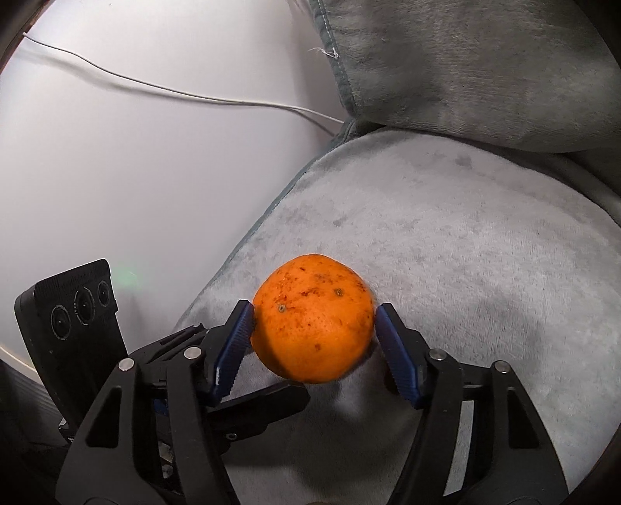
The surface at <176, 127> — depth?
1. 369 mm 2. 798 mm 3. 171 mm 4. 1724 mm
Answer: 3. 171 mm
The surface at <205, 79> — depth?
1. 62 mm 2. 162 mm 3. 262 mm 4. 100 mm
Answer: 2. 162 mm
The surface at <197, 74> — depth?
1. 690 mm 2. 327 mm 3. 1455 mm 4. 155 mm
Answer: 4. 155 mm
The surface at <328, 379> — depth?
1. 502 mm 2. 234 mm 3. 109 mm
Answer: 3. 109 mm
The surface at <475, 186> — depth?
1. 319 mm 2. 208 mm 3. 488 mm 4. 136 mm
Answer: 4. 136 mm
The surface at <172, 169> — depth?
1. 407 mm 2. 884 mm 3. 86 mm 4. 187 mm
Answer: 4. 187 mm
